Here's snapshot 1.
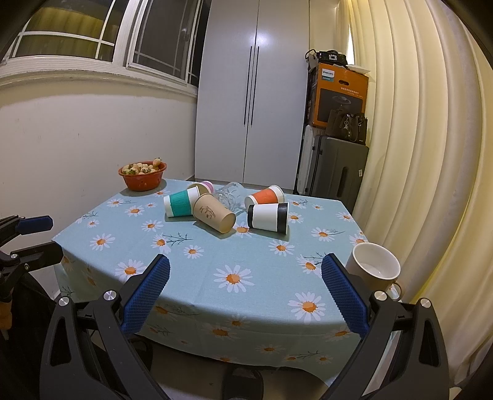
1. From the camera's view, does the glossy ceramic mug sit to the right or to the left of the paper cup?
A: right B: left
A: right
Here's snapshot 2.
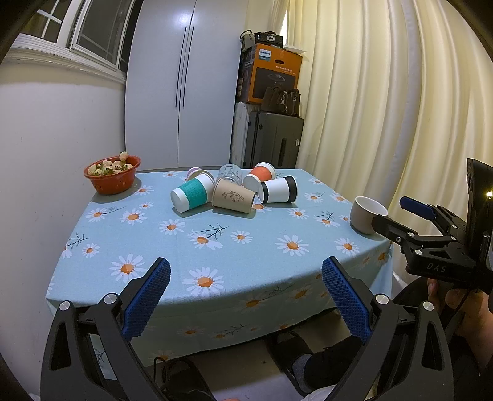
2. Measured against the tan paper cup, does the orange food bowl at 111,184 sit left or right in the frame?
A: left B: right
A: left
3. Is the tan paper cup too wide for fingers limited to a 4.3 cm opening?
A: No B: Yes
B: Yes
